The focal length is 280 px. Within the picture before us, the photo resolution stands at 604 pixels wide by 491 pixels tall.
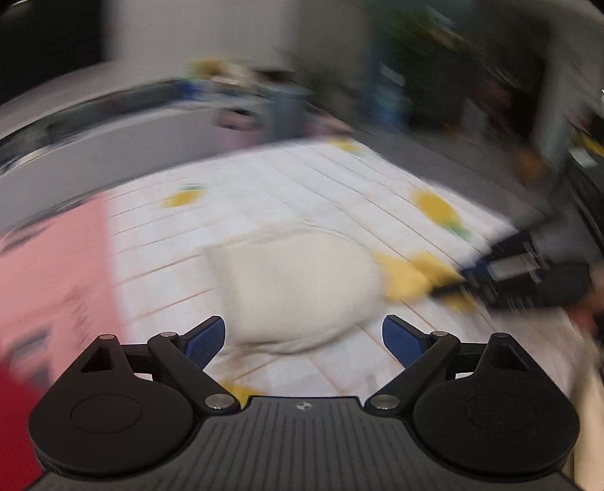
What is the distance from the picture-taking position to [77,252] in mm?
233

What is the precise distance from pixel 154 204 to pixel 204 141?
1.31 m

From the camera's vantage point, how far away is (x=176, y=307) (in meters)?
0.20

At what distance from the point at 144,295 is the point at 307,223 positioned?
173mm

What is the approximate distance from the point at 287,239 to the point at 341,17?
7.392 ft

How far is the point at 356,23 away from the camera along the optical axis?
169.8cm

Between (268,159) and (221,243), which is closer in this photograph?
(221,243)

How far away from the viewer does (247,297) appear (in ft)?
0.67

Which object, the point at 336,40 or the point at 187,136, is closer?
the point at 187,136

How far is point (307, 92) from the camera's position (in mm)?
1390

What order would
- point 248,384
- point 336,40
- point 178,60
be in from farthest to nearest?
1. point 336,40
2. point 178,60
3. point 248,384

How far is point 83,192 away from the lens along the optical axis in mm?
1136

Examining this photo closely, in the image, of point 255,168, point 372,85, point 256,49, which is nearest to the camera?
point 255,168

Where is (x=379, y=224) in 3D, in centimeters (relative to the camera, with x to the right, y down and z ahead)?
(8.4, -3.0, 30.2)

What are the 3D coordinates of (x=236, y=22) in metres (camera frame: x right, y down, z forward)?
(-0.409, -1.418, 1.281)

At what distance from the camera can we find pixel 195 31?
118.7 cm

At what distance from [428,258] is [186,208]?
10.54 inches

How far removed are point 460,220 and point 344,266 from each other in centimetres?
20.0

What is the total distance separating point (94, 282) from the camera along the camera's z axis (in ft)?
0.68

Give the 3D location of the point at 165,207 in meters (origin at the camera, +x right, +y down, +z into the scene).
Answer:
(-0.162, -0.052, 0.304)

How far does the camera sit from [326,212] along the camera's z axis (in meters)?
0.31

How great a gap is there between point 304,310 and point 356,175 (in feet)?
0.86

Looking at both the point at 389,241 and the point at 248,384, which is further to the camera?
the point at 389,241
